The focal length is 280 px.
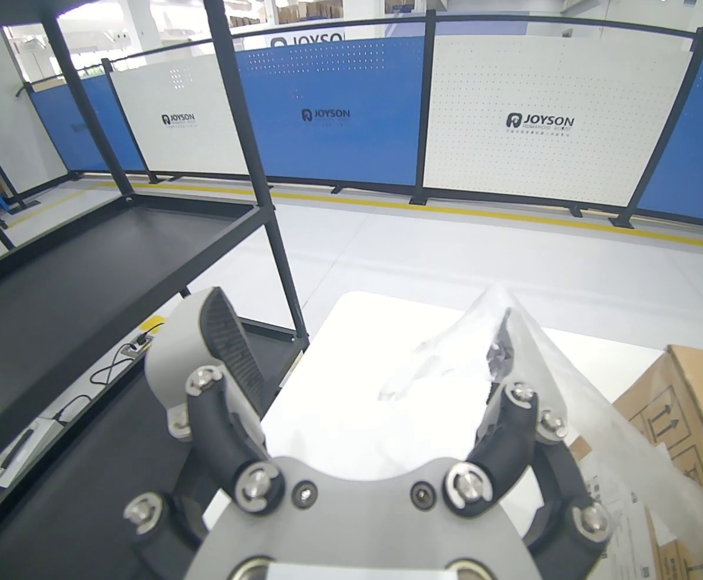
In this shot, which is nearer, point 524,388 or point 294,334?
point 524,388

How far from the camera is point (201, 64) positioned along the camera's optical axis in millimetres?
2156

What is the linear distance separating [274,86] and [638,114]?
243.8 cm

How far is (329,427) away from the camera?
0.302m

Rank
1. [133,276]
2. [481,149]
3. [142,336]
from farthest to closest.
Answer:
[481,149] → [142,336] → [133,276]

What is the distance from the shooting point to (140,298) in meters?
0.310

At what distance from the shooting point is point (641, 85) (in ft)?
4.579

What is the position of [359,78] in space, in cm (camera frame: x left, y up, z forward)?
(-5.3, 146.3, 192.7)

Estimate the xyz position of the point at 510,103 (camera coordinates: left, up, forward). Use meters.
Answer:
(-1.020, 1.210, 1.736)

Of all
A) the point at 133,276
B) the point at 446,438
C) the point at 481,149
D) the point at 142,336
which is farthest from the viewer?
the point at 481,149

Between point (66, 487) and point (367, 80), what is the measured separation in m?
2.405

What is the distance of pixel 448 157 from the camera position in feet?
6.823

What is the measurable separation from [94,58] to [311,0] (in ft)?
8.131

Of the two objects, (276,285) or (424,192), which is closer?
(276,285)

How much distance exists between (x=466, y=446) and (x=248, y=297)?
1396mm

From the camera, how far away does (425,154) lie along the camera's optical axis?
2121mm

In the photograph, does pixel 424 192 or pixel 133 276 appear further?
pixel 424 192

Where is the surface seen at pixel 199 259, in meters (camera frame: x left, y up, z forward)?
(0.204, 0.041, 0.380)

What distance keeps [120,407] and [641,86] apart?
275.6 cm

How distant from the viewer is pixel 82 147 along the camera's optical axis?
2770 millimetres

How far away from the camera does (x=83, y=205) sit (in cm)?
242.6

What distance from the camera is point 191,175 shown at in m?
2.836

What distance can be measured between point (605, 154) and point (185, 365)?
2519mm
